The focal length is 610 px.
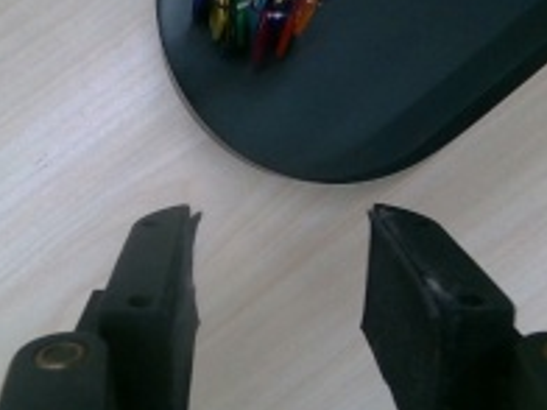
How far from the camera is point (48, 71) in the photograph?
0.264m

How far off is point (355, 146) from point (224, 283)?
0.088m

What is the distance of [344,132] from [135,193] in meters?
0.101

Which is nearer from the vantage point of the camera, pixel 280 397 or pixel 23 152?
pixel 23 152

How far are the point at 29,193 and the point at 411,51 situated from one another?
0.188 metres

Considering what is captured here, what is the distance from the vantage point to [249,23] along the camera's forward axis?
0.251 m

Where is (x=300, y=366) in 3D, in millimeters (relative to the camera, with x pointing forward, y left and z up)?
(286, -12, -76)

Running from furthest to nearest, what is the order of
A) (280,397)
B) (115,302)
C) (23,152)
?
(280,397), (23,152), (115,302)

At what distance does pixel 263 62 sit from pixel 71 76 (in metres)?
0.087

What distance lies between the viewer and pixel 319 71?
0.282 metres

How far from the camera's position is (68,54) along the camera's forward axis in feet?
0.869

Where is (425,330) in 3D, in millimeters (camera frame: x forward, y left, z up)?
(81, -20, -16)

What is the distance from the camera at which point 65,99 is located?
265mm

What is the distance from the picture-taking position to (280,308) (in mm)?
283

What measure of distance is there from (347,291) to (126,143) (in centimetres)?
12.3

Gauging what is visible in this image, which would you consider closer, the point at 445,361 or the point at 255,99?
the point at 445,361

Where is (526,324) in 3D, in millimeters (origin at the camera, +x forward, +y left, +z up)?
(302, -121, -58)

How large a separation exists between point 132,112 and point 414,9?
0.139 m

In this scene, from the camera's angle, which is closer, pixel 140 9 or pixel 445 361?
pixel 445 361

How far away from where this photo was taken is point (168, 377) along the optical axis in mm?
75

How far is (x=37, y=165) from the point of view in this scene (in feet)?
0.867

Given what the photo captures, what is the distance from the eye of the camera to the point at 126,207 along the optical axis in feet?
0.890

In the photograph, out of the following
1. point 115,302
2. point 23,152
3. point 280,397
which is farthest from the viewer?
point 280,397
